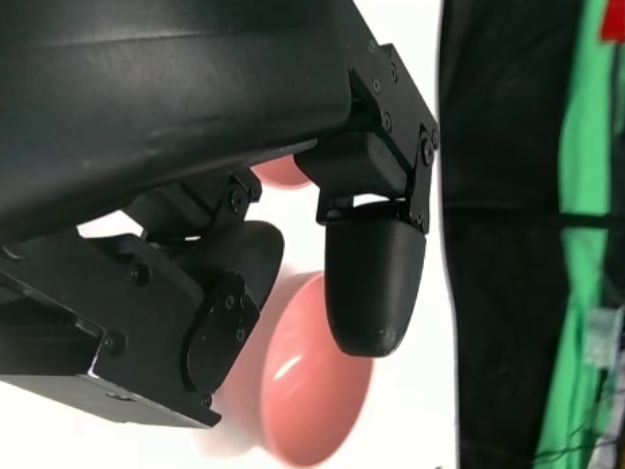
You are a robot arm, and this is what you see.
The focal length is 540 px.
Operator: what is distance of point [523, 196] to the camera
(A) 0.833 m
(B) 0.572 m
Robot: A
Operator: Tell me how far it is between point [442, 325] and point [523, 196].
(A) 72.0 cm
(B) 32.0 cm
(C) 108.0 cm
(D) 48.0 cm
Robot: B
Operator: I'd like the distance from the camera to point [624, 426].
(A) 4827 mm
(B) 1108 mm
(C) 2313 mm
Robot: B
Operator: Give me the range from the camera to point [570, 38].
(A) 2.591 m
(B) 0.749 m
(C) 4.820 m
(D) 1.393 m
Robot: B
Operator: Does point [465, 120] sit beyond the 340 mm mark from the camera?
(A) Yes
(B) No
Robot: A
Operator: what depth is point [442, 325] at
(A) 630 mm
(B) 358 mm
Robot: A
